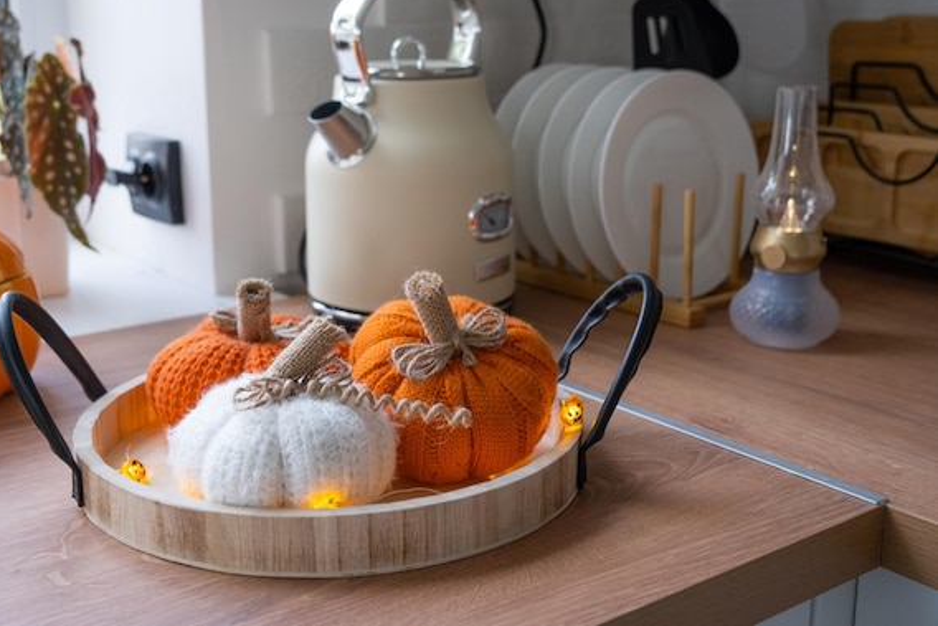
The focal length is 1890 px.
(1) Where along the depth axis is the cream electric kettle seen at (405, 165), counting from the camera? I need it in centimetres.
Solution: about 150.1 centimetres
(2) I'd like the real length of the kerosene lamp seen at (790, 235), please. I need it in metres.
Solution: about 0.213 metres
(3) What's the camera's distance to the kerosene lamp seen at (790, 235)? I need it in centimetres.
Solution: about 152.6 centimetres
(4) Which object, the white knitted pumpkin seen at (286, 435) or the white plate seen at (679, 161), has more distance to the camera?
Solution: the white plate
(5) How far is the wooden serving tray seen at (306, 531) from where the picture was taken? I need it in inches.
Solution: about 44.2 inches
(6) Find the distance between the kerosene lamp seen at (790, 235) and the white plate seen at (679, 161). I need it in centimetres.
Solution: about 15.8 centimetres
